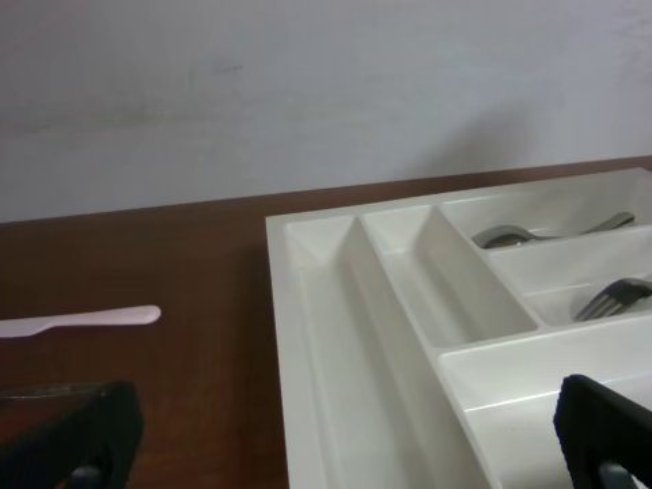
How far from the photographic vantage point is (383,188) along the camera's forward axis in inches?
24.18

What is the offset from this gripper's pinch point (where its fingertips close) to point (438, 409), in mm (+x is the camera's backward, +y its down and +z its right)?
(-152, 60, 59)

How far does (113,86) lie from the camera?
21.06 inches

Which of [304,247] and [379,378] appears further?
[304,247]

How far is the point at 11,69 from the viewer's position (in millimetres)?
516

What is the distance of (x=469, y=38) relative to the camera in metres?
0.552

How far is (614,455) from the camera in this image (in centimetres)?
7.3

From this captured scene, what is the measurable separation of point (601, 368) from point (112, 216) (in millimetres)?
575

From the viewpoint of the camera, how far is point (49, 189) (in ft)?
1.915

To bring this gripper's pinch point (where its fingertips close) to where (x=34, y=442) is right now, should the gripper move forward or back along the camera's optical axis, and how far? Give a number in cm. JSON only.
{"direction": "back", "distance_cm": 2.7}

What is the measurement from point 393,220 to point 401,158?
20.2cm

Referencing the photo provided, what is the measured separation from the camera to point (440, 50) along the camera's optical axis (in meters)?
0.555

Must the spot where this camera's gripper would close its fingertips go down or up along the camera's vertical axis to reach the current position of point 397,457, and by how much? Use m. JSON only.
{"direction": "down", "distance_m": 0.095}

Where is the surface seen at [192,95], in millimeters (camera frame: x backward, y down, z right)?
(-550, -182, -163)

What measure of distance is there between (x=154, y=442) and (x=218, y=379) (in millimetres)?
59

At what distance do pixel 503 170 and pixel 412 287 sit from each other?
0.328 metres

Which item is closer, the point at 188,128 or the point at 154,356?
the point at 154,356

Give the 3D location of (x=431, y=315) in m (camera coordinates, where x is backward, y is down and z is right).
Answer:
(-0.372, 0.061, 0.090)

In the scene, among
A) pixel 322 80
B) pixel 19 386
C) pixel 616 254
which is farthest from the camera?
pixel 322 80

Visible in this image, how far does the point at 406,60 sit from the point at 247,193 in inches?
10.77

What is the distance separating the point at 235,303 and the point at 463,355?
0.732 ft

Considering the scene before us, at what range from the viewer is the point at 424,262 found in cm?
44.0

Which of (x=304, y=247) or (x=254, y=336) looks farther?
(x=304, y=247)

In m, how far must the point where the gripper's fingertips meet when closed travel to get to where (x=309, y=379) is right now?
0.171

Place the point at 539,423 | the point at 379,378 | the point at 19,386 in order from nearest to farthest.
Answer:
the point at 539,423
the point at 379,378
the point at 19,386

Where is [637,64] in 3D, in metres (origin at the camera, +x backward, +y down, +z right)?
(-0.589, -0.253, 0.438)

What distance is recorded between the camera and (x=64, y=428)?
0.074 metres
